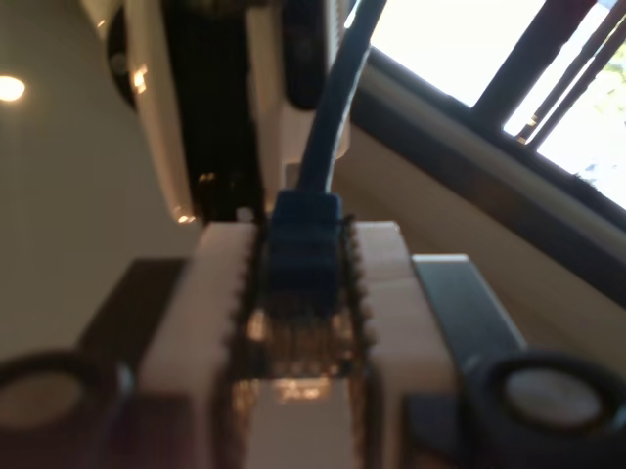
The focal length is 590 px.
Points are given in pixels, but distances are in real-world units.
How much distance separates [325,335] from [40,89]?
1823mm

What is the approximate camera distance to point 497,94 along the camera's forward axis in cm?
212.9

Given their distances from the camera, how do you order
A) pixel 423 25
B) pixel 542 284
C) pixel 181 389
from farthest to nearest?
pixel 423 25 > pixel 542 284 > pixel 181 389

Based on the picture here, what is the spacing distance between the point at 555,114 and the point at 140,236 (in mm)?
1483

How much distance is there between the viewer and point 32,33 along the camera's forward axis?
1714mm

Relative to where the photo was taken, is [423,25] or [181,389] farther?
[423,25]

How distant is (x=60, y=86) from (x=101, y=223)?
41.3cm

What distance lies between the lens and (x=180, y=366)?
7.4 centimetres

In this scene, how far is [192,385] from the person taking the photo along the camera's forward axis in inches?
2.83

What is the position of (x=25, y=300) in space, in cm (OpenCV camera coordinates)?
(-74.3, 16.2, 156.8)

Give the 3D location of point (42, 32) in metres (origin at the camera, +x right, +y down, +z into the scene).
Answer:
(-0.770, -0.590, 1.725)

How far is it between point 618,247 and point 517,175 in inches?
12.44

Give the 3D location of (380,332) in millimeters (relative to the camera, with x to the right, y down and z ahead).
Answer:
(9, 13, 80)

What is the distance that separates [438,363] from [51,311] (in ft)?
5.498

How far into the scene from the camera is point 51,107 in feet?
5.551

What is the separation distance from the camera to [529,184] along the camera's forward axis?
5.269ft

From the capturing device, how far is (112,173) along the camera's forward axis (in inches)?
67.47

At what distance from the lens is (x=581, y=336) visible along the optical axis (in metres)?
1.408

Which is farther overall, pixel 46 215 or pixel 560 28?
pixel 560 28

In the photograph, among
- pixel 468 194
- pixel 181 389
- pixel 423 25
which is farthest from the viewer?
pixel 423 25

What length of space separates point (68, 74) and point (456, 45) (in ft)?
4.184

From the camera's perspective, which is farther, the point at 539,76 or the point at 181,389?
the point at 539,76

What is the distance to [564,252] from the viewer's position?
151.1cm
